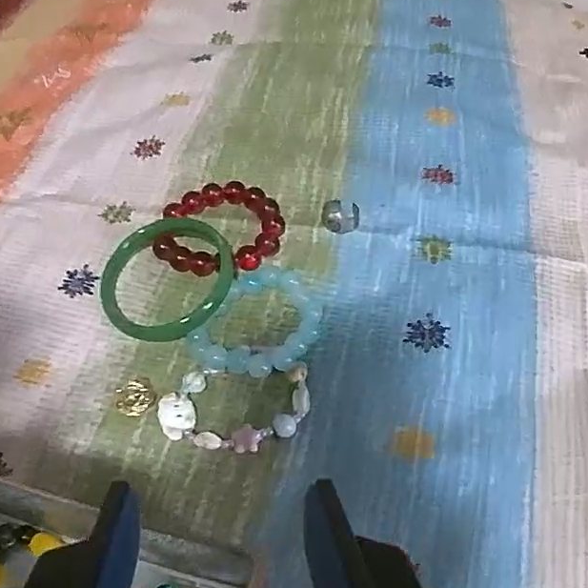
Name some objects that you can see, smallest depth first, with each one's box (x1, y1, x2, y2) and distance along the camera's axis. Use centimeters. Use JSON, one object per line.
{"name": "white charm bracelet", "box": [156, 363, 310, 455], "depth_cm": 27.0}
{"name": "light blue bead bracelet", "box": [186, 266, 322, 378], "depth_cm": 28.8}
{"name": "red bead bracelet", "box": [152, 180, 286, 276], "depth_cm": 32.5}
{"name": "green jade bangle", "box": [100, 217, 236, 342], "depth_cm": 33.3}

